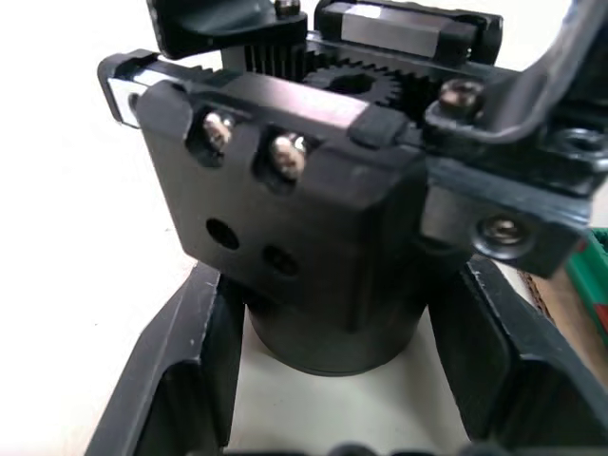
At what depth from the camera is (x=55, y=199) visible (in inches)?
5.00

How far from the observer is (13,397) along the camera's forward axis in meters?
0.08

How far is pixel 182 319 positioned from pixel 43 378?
0.164ft

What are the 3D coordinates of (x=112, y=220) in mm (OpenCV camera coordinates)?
(-62, -2, 120)

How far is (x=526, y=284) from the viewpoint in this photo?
4.06 inches

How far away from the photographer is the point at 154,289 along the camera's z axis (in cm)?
10.3

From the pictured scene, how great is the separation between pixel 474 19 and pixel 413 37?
11 mm

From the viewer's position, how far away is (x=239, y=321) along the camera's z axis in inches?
3.02

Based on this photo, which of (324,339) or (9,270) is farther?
(9,270)

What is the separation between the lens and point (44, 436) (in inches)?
3.03

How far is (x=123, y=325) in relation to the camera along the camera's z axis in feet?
0.31

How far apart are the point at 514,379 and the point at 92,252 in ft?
0.37

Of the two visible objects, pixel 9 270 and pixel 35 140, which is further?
pixel 35 140

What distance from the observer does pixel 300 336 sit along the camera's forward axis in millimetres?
71

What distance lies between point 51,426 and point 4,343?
2.8 centimetres

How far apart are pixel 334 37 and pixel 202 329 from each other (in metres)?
0.06

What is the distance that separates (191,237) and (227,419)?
0.112 ft

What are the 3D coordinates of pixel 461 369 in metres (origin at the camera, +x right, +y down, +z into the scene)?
(0.029, 0.027, 0.069)

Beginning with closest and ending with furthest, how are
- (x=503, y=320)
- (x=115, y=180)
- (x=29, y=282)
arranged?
(x=503, y=320) < (x=29, y=282) < (x=115, y=180)

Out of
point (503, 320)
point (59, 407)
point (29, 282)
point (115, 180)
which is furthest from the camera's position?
point (115, 180)

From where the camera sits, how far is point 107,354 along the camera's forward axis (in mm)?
90

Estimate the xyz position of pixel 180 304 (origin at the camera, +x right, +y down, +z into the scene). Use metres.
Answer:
(-0.022, 0.014, 0.066)

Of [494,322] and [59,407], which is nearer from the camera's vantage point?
[494,322]
